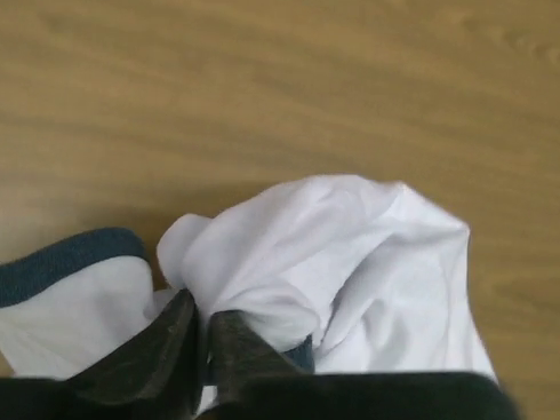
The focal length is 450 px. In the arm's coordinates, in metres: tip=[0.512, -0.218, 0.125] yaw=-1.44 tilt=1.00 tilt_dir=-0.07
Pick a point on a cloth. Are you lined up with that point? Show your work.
Cloth: pixel (348, 261)
Going straight down, the gripper lands at: (205, 298)
Offset right in the picture ≈ 0.049 m
Offset up in the picture ≈ 0.013 m
Picture right, in the arm's axes = (cos(yaw), sin(yaw)) = (cos(-1.44), sin(-1.44)) = (0.130, -0.991)
Picture up, in the arm's axes = (-sin(yaw), cos(yaw)) = (0.991, 0.130)
Move = offset right · picture right + offset up · picture up = 0.049 · (0.130, -0.991) + 0.013 · (0.991, 0.130) = (0.019, -0.047) m
New position = tip + move = (0.512, -0.218) + (0.019, -0.047) = (0.531, -0.265) m
Length of the move = √(0.019² + (-0.047)²) = 0.051 m
Lined up (within 0.02 m)? 0.051 ≥ 0.02, so no
